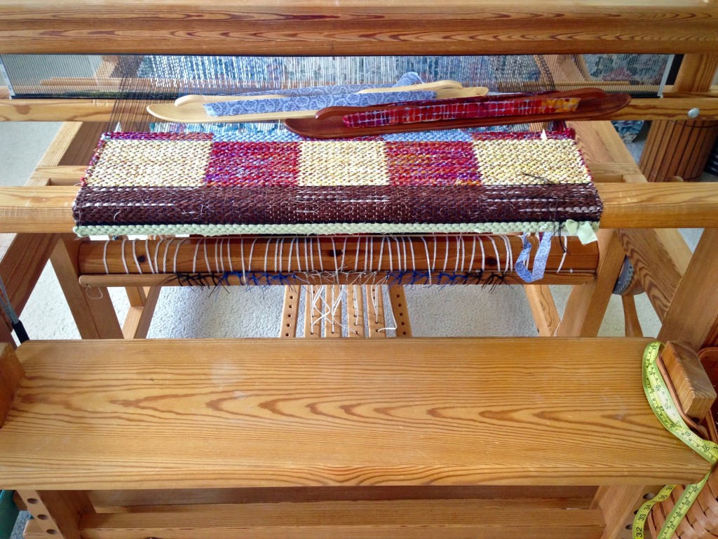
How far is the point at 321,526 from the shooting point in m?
1.15

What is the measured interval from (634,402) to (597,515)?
1.04 feet

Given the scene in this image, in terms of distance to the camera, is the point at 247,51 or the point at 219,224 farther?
the point at 247,51

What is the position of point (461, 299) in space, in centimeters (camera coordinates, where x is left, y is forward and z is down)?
(-38, 212, 11)

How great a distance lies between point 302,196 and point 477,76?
23.1 inches

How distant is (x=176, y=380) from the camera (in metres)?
1.02

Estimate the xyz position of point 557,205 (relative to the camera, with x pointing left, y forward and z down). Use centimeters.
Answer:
(-30, 85, -9)

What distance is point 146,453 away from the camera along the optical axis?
91 centimetres

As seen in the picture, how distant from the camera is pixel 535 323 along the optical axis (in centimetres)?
203

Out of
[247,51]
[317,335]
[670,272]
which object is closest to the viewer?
[247,51]

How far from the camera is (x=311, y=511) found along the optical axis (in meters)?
1.17

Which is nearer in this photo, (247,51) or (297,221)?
(297,221)

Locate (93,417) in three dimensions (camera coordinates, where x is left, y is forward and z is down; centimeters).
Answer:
(44, 96, 25)

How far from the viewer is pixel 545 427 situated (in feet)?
3.16

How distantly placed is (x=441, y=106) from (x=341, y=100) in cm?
18

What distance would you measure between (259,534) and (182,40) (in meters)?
0.94

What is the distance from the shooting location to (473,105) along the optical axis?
0.99 meters

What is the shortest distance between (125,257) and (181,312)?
884 millimetres

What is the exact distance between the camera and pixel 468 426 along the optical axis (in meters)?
0.96

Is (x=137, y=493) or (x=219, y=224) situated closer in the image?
(x=219, y=224)

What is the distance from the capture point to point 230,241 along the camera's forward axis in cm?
114

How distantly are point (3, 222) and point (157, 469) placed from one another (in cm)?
43

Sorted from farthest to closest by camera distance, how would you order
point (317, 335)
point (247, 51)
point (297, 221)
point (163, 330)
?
point (163, 330)
point (317, 335)
point (247, 51)
point (297, 221)
